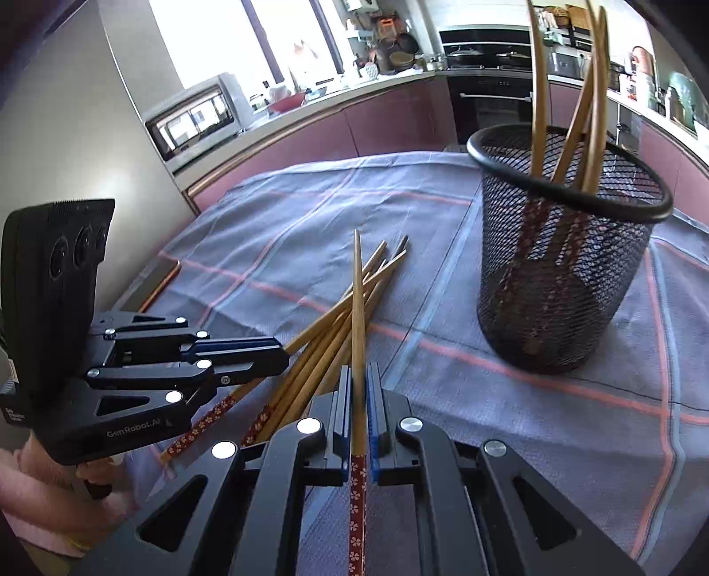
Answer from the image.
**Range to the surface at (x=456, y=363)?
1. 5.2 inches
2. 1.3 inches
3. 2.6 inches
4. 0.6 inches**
1

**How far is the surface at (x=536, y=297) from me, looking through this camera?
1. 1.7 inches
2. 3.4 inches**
2

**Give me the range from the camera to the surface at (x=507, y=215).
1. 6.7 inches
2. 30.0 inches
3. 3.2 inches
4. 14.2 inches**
3

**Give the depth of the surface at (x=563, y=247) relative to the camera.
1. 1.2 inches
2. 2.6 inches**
2

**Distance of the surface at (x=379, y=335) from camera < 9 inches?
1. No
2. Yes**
2

